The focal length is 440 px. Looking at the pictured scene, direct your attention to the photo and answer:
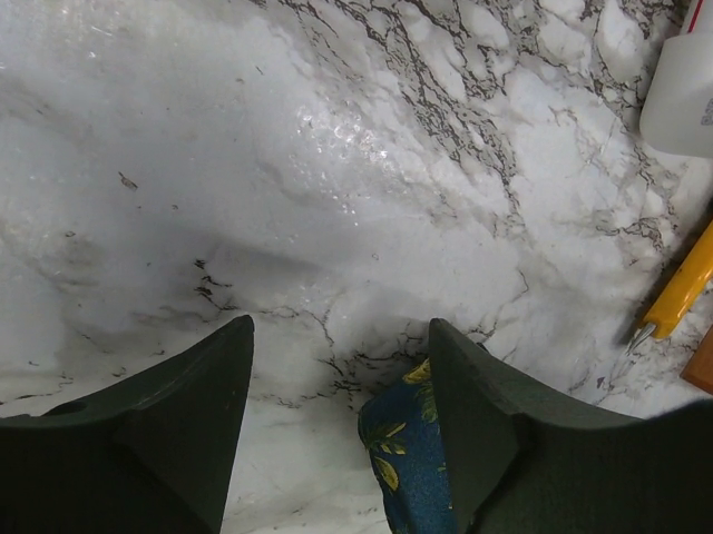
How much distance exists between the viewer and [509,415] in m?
0.070

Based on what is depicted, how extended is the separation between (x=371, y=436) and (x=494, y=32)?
0.165 metres

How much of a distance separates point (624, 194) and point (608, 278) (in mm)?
50

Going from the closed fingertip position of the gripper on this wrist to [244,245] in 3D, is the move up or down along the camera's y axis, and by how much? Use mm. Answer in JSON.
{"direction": "up", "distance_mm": 28}

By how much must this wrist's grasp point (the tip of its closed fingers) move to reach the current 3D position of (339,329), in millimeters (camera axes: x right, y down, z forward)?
(-2, 5, 31)

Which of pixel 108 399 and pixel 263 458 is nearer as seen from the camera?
pixel 108 399

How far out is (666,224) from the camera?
255 millimetres

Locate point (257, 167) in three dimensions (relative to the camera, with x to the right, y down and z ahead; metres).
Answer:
(-0.033, -0.034, 0.142)

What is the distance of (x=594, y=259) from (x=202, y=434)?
0.218 m

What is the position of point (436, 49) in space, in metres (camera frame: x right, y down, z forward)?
(0.027, -0.079, 0.154)

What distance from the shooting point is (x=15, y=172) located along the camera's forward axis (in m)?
0.115

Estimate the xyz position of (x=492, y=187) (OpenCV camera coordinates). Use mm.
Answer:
(57, -37, 188)

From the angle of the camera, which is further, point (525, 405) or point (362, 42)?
point (362, 42)

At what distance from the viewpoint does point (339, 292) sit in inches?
6.81

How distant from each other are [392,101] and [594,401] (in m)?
0.250

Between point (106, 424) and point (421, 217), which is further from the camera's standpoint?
point (421, 217)

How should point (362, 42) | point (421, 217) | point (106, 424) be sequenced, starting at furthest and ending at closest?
point (421, 217), point (362, 42), point (106, 424)

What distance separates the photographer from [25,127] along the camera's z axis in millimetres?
113

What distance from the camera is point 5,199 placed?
11.6 cm

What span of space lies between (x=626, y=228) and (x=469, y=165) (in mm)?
121

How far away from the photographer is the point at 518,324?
0.749 ft

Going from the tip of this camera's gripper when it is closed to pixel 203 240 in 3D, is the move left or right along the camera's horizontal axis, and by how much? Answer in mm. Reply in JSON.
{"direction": "left", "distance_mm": 45}

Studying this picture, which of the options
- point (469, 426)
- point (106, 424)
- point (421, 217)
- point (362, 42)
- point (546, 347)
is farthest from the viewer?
point (546, 347)

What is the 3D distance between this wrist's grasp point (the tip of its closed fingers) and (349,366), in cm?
4.6

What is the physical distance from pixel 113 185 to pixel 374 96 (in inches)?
3.47

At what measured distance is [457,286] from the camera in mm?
199

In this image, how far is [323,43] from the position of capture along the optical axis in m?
0.137
